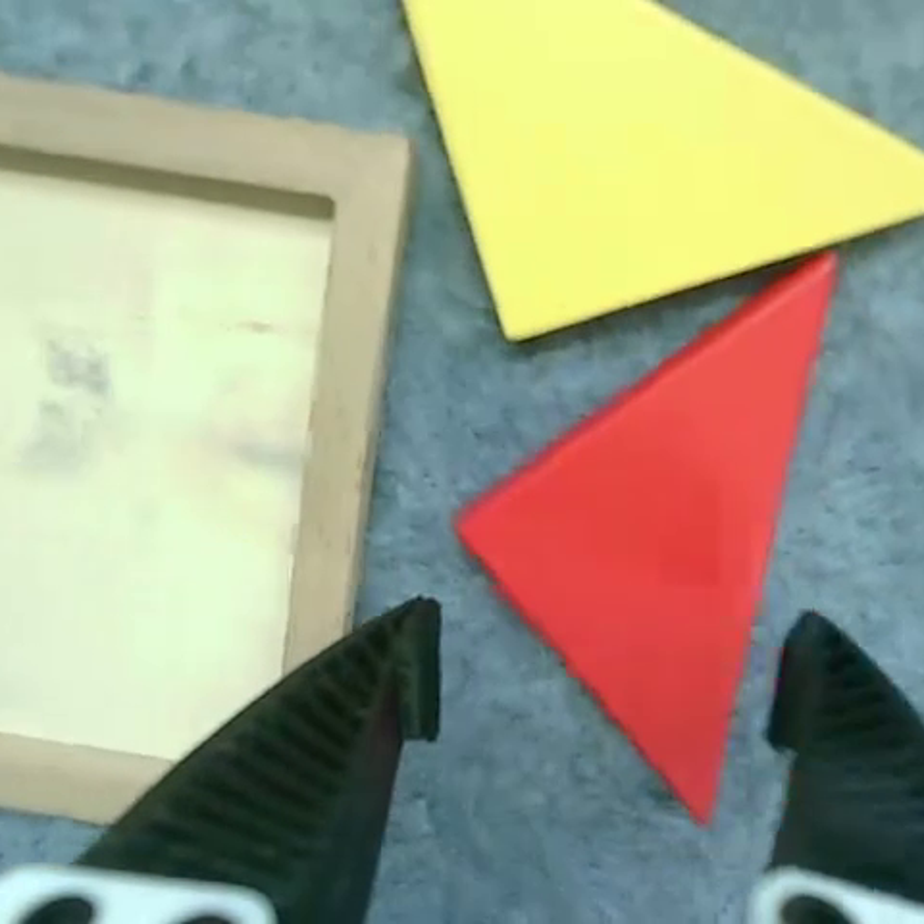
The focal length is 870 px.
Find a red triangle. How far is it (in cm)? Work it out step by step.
Position in the image: (630, 538)
Edges: (509, 478), (770, 539)
Size in the image = sqrt((770 - 509)^2 + (539 - 478)^2) = 268 px
Physical size ≈ 4.2 cm
Distance = focal length * physical size / size in the image = 870 * 4.2 / 268 = 13.6 cm
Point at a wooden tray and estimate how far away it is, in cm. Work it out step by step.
Position in the image: (124, 297)
Edges: (43, 811), (136, 98)
Size in the image = sqrt((136 - 43)^2 + (811 - 98)^2) = 719 px
Physical size ≈ 12.0 cm
Distance = focal length * physical size / size in the image = 870 * 12.0 / 719 = 14.5 cm
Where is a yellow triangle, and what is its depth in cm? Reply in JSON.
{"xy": [638, 162], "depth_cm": 12.1}
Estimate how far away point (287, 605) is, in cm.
14.8
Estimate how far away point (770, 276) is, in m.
0.13
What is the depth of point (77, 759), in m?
0.15
